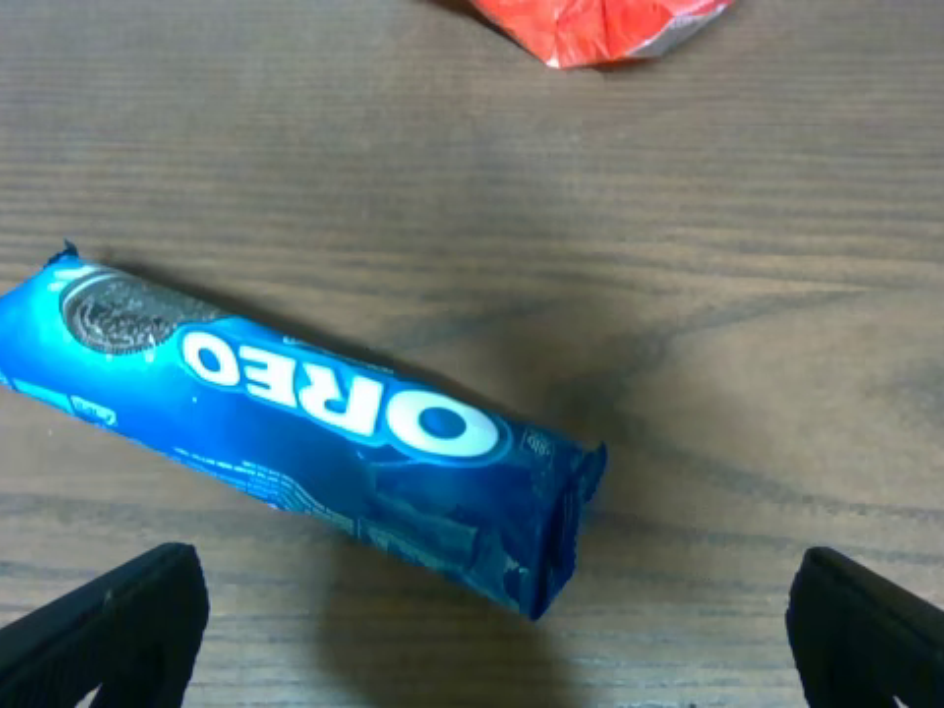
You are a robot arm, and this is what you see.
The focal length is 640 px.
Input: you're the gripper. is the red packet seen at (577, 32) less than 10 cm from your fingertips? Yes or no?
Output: No
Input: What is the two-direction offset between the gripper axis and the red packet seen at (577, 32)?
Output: Right 3.2 cm, up 7.6 cm
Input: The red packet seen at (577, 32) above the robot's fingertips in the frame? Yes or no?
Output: Yes
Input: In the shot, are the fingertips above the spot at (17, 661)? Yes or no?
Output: Yes
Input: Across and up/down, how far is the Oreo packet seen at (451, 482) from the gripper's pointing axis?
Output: Left 0.9 cm, down 2.6 cm
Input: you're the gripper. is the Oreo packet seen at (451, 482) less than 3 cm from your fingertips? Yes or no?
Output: No
